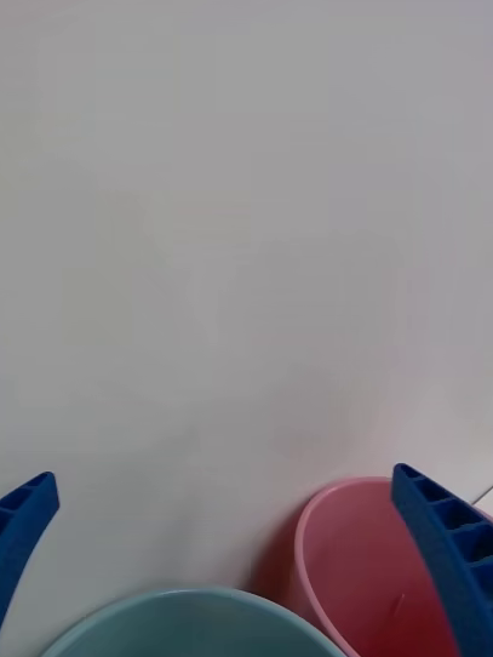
**Which one's further back, pixel (x=238, y=656) or the pink bin at pixel (x=384, y=599)? Answer in a sentence.**
In this photo, of pixel (x=238, y=656) and the pink bin at pixel (x=384, y=599), the more distant one is the pink bin at pixel (x=384, y=599).

**need distance pixel (x=338, y=130) to pixel (x=378, y=80)
[centimeters] Tell me briefly.**
Straight-line distance, pixel (x=338, y=130) to pixel (x=378, y=80): 3.0 centimeters.

**Need depth of pixel (x=338, y=130) from the camera. [centimeters] Answer in a sentence.**
Seen from the camera, pixel (x=338, y=130) lies at a depth of 20.7 centimeters.

**how far is the pink bin at pixel (x=384, y=599) from pixel (x=143, y=57) in real life
[centimeters] Answer in a sentence.**
In the real scene, pixel (x=143, y=57) and the pink bin at pixel (x=384, y=599) are separated by 39.1 centimeters, point to point.

